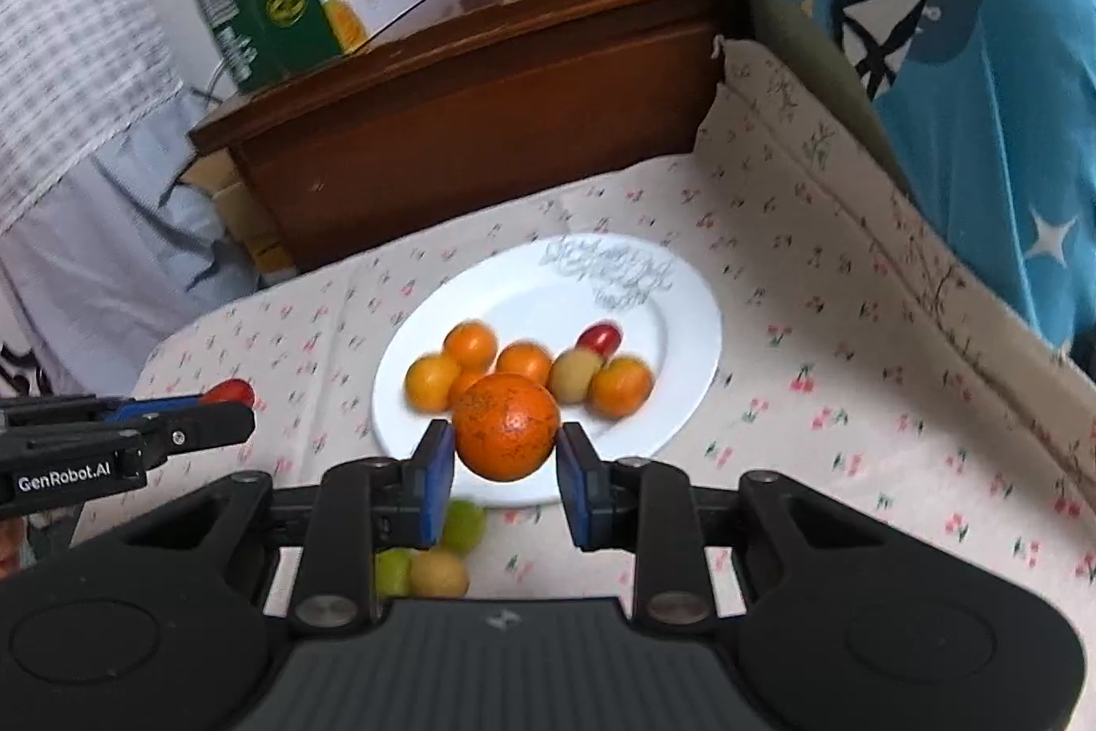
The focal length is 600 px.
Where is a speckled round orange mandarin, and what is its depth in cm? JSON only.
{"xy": [506, 426], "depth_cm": 14.3}
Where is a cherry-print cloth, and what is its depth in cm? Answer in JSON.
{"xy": [871, 397], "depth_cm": 24.3}
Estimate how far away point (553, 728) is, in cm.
4.1
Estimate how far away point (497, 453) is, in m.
0.14
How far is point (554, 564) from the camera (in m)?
0.24
